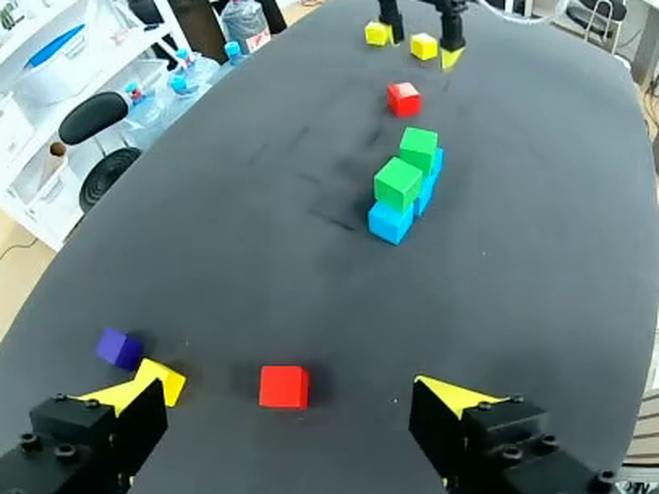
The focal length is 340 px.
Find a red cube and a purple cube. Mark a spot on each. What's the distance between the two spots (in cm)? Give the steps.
Red cube: at (282, 383), depth ≈ 23.2 cm
Purple cube: at (117, 347), depth ≈ 27.8 cm
Offset in the image plane ≈ 15.2 cm
Depth offset = 27.8 - 23.2 = 4.6 cm
Total distance = √(offset in the image plane² + depth offset²) = √(15.2² + 4.6²) = 15.9 cm
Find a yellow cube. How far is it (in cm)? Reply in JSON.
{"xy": [423, 46], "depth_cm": 40.7}
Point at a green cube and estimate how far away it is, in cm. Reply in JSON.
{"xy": [397, 180], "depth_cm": 25.8}
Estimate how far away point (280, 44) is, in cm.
53.2
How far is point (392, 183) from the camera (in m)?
0.258
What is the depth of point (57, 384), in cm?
30.6
